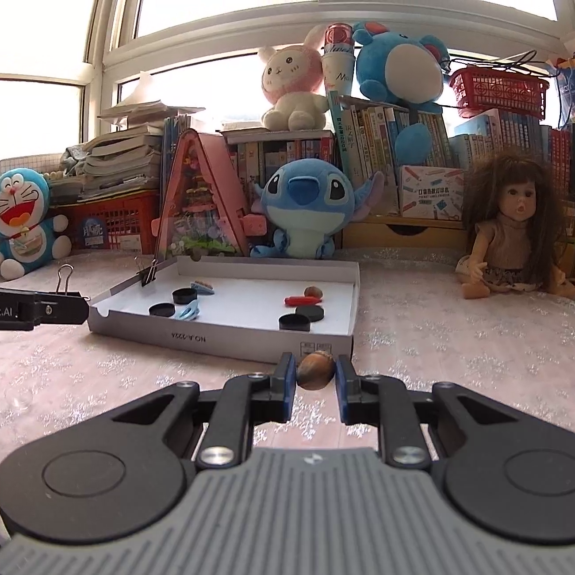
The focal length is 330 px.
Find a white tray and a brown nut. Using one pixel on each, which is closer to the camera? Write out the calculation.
White tray: at (230, 343), depth ≈ 28.7 cm
Brown nut: at (316, 369), depth ≈ 13.8 cm
Depths: 13.8 < 28.7
Answer: brown nut
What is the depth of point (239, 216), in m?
0.552
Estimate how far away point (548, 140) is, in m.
0.500
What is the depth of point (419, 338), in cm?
32.8
